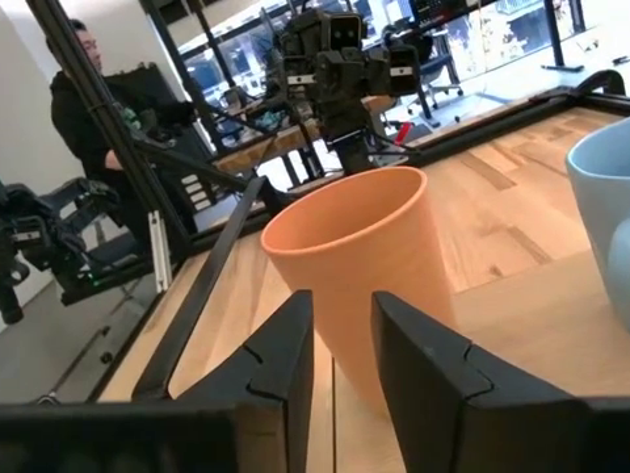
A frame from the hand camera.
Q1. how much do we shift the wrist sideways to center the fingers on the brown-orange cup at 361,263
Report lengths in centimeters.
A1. 1.0 centimeters right

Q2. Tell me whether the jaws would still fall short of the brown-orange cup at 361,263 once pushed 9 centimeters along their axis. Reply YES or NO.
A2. NO

